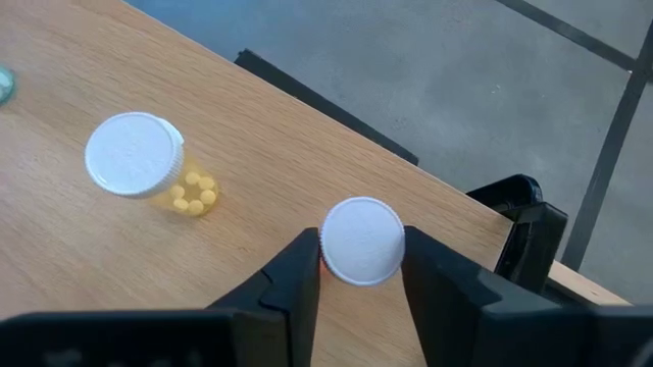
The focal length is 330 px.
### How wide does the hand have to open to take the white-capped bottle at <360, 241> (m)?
about 0.025 metres

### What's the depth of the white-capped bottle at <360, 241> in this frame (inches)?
about 3.8 inches

